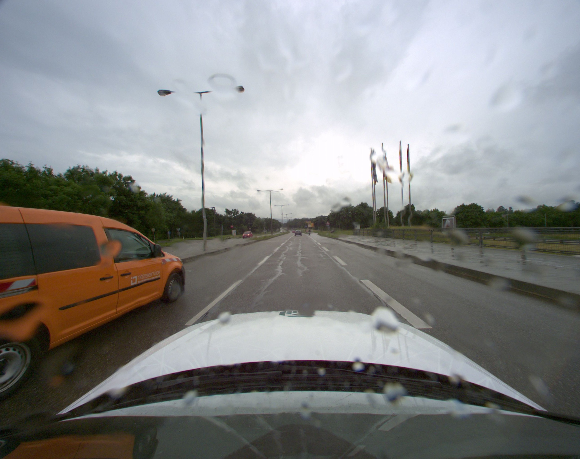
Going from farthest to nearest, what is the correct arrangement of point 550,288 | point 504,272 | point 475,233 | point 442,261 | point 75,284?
point 475,233
point 442,261
point 504,272
point 550,288
point 75,284

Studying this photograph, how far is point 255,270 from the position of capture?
7.95 meters

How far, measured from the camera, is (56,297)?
2.38 meters

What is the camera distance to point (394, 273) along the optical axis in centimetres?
717

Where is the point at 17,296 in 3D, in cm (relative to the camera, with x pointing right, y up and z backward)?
(-264, -64, -207)

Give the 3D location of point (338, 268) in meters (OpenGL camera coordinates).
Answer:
(1.70, -1.52, -8.29)

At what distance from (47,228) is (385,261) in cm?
1012

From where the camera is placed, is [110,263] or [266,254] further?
[266,254]

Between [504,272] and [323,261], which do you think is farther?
[323,261]

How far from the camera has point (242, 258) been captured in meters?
11.3

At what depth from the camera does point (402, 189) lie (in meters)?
47.2

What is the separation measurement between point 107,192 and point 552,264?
110ft

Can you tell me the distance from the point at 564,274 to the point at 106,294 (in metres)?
9.54

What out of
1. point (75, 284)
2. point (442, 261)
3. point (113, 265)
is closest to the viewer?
point (75, 284)

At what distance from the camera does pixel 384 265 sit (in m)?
8.67

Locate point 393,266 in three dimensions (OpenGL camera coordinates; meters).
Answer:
(3.87, -1.47, -8.45)

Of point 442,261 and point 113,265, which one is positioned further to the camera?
point 442,261

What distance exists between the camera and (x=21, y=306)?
2.08 m

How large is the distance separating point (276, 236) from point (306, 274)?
138ft

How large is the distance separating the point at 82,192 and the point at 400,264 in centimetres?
2817

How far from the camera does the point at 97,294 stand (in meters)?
2.88

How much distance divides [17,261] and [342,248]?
16.0m

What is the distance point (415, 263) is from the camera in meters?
9.12
